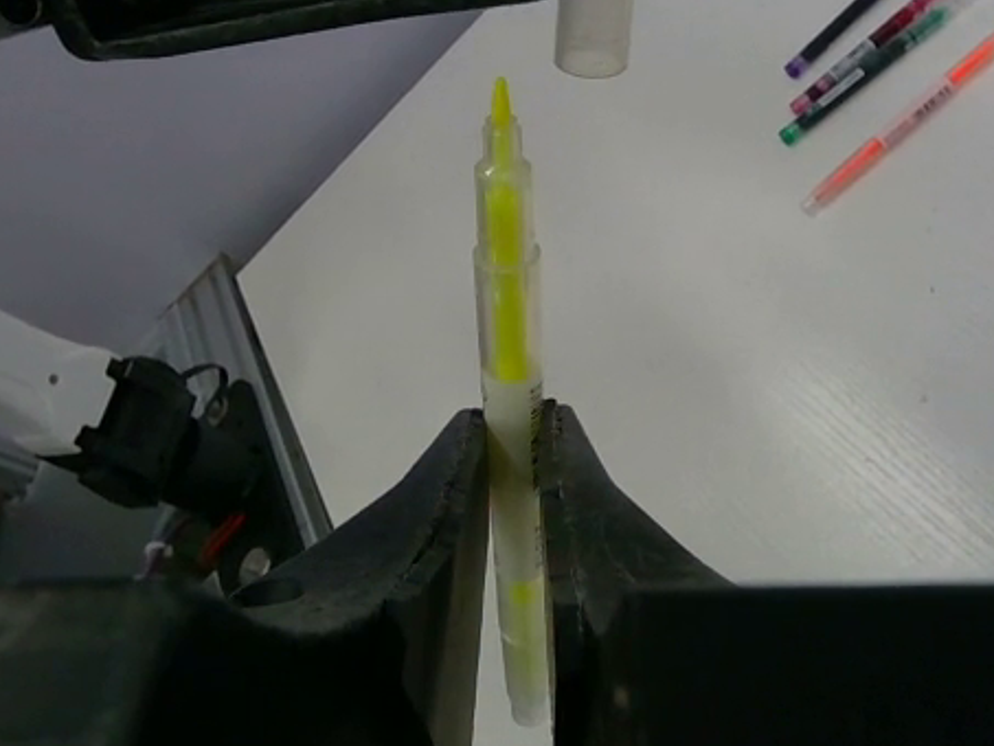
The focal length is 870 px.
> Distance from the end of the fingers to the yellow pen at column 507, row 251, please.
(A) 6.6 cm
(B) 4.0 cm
B
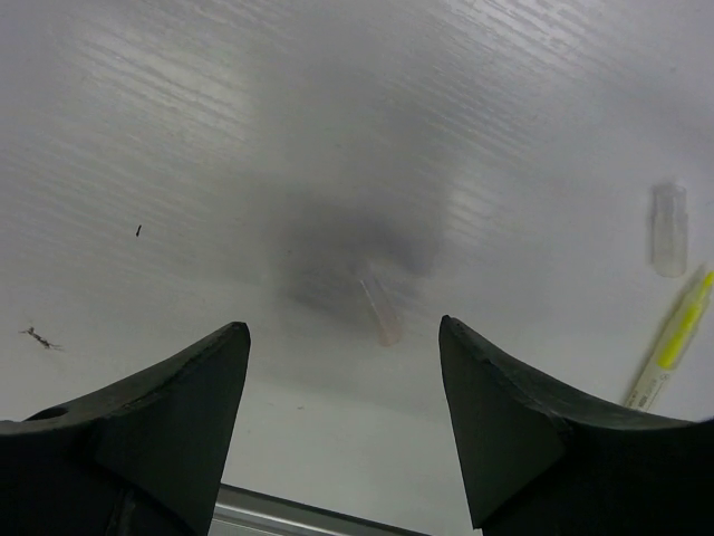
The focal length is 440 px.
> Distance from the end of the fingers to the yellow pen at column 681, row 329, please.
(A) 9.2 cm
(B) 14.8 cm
B
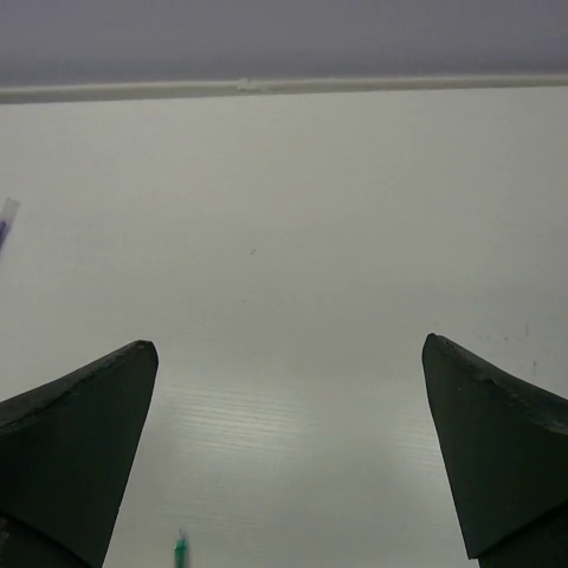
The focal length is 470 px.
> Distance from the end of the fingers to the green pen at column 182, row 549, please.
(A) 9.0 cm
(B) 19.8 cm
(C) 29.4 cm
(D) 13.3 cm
C
